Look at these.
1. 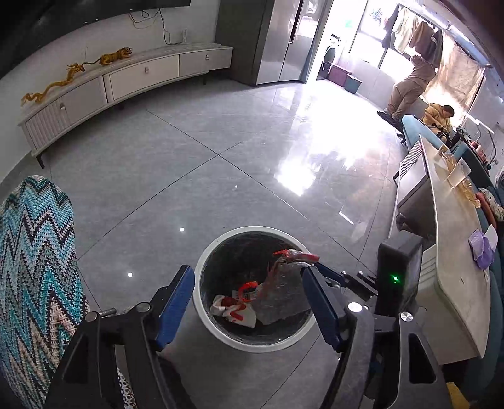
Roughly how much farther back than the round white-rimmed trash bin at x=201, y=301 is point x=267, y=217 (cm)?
About 44 centimetres further away.
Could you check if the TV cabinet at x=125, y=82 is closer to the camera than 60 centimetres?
No.
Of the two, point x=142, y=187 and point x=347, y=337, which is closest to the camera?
That's point x=347, y=337.
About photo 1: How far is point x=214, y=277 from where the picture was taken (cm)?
About 41 centimetres.
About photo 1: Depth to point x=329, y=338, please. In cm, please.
The camera is 7 centimetres from point x=329, y=338.
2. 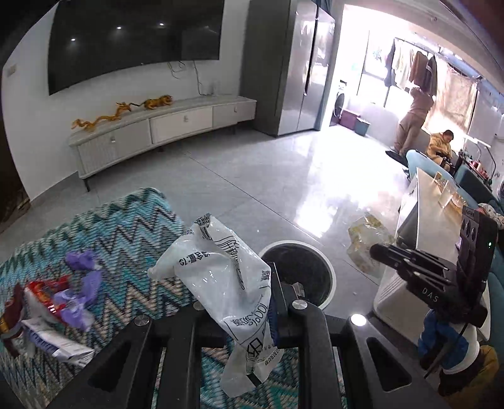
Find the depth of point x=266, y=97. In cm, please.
I'd estimate 175 centimetres.
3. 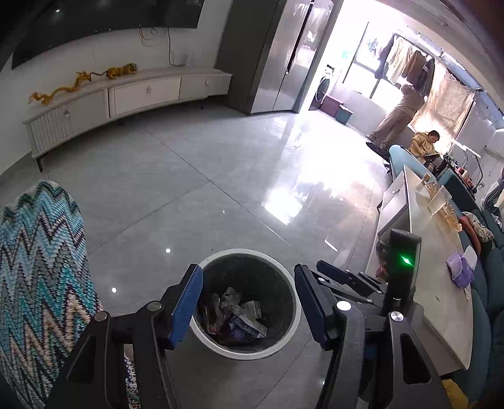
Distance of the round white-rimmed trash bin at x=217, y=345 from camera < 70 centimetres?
Yes.
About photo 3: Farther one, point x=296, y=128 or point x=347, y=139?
point x=347, y=139
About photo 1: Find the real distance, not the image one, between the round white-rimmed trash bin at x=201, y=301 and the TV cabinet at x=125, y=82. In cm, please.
142 centimetres or so.
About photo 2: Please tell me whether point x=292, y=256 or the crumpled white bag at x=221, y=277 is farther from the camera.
Point x=292, y=256 is the more distant one.
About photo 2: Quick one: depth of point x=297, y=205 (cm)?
I'd estimate 116 centimetres.
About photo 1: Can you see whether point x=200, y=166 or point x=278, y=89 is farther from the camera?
It would be point x=278, y=89.
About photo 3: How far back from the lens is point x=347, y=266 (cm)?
Around 84 centimetres.
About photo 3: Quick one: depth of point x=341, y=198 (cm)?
Maybe 121 centimetres.
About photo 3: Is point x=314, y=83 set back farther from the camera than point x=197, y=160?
Yes.
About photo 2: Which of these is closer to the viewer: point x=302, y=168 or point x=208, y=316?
It's point x=208, y=316.
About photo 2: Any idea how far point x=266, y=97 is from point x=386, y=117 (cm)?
I'd say 262 centimetres.
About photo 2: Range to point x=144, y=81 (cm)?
The depth is 112 centimetres.
